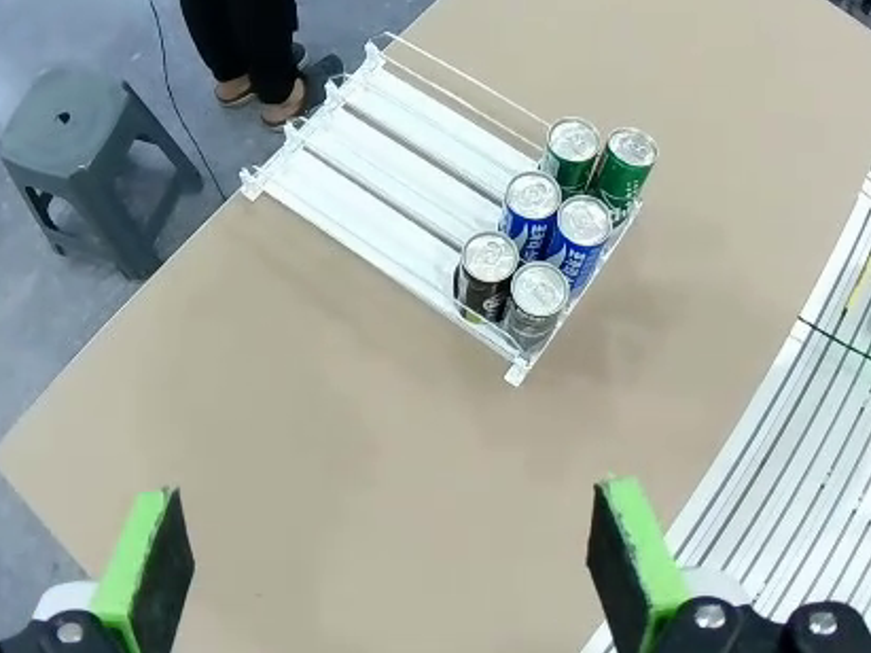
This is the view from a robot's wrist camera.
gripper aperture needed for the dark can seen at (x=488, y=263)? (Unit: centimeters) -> That'd be about 4.8 cm.
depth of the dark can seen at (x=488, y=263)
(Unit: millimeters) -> Roughly 682 mm from the viewpoint.
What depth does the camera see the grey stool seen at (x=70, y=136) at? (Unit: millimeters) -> Roughly 1470 mm.
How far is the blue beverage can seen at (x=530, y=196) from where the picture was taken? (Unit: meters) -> Close to 0.689 m.
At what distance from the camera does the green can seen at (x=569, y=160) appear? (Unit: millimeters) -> Maybe 703 mm.
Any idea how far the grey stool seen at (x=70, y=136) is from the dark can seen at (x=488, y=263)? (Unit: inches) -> Straight line: 44.0 in.
